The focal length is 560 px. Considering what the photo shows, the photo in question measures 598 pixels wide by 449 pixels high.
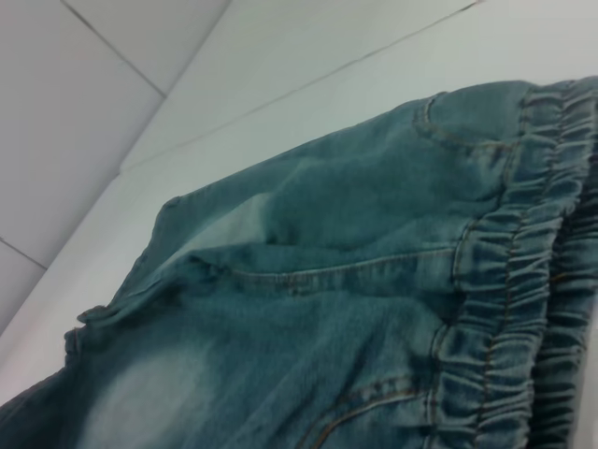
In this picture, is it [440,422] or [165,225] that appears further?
[165,225]

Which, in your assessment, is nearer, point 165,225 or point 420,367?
point 420,367

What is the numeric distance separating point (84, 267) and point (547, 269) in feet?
2.21

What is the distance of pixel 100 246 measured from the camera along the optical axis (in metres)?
0.79

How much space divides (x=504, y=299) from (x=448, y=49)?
28.2cm

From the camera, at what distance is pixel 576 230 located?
10.00 inches

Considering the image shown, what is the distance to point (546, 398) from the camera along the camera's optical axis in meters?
0.22

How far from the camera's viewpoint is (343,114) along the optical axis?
523 mm

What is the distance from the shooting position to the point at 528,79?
14.43 inches

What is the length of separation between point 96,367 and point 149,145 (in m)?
0.51

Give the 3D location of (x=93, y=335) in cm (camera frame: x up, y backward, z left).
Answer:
(-10.7, -55.5, 20.5)

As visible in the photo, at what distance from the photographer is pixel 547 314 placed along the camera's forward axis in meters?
0.24

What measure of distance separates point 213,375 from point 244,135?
1.156 feet

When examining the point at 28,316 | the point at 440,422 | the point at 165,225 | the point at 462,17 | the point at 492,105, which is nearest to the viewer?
the point at 440,422

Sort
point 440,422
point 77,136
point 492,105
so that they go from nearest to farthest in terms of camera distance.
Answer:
point 440,422, point 492,105, point 77,136

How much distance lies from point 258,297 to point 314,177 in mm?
94

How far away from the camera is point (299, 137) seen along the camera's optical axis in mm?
558

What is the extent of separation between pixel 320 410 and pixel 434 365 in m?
0.06

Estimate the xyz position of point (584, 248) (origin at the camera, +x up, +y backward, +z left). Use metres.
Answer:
(-0.010, -0.246, -0.120)

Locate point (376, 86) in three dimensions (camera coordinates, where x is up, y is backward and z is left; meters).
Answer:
(0.126, -0.512, -0.064)

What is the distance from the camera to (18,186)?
2.998ft

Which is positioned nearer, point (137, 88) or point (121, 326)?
point (121, 326)

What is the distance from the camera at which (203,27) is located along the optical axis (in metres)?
1.17
